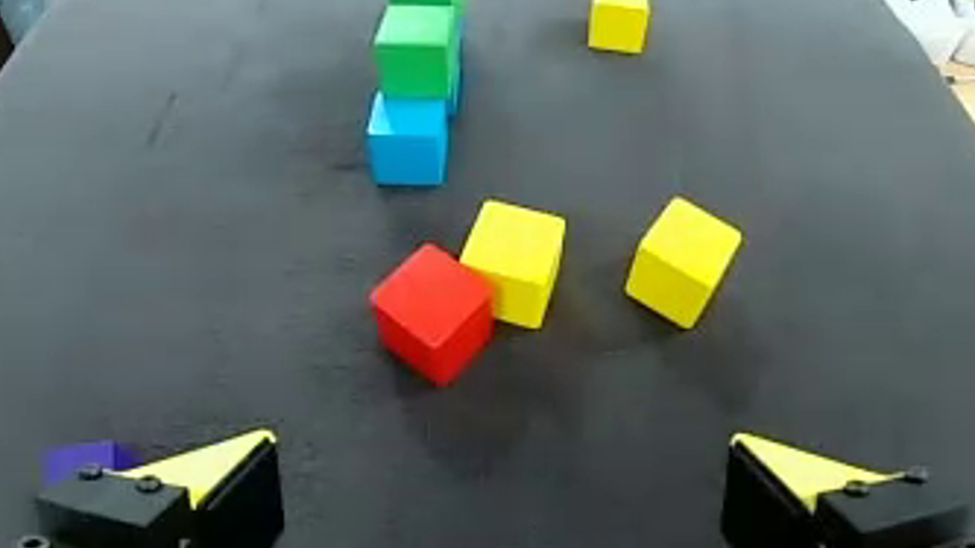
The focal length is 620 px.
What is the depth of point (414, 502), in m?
0.182
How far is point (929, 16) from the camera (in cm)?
153.8
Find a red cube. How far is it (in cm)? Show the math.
Position in the image: (428, 312)
Edges: (393, 271), (476, 353)
Size in the image = √((476 − 393)² + (353 − 271)²) = 117 px
Actual size ≈ 4.0 cm
Distance = focal length × actual size ÷ size in the image = 620 × 4.0 ÷ 117 = 21.2 cm
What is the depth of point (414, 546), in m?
0.173
